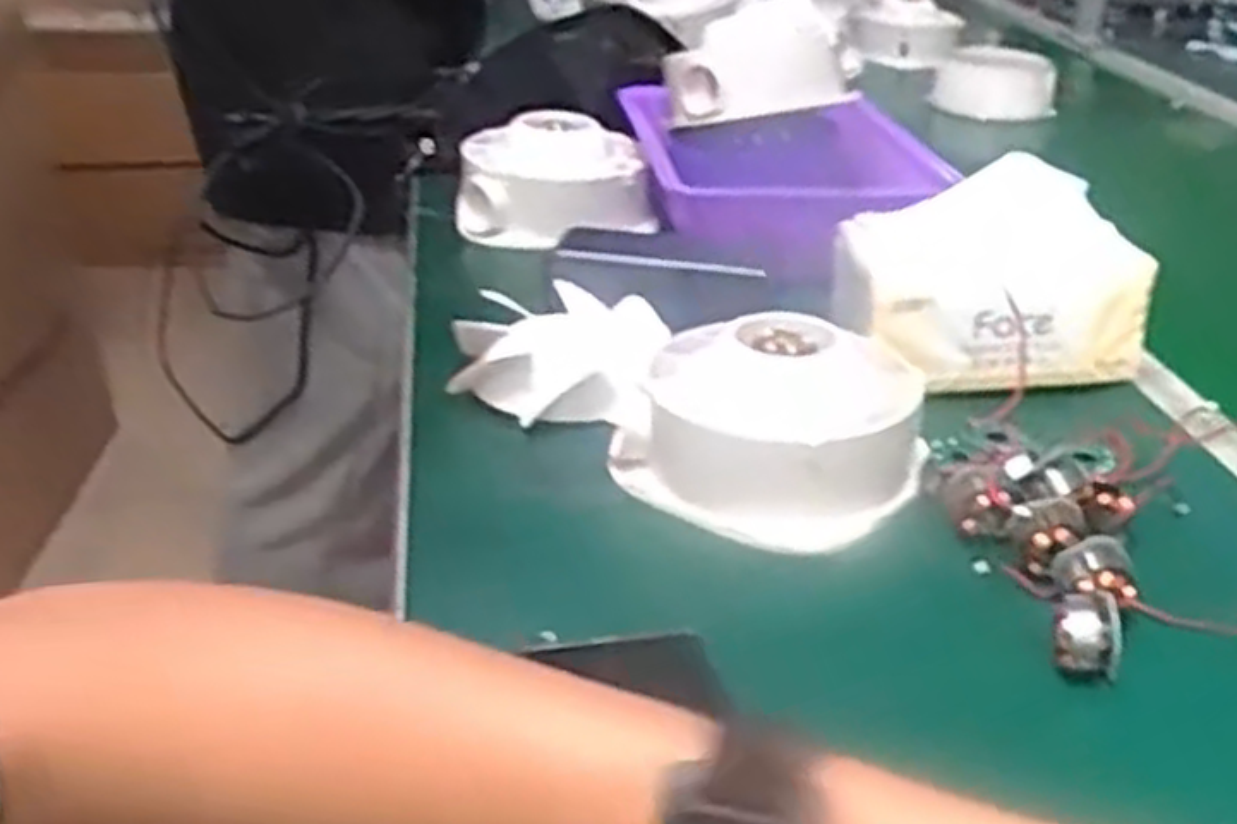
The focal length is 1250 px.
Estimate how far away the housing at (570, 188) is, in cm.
90.6
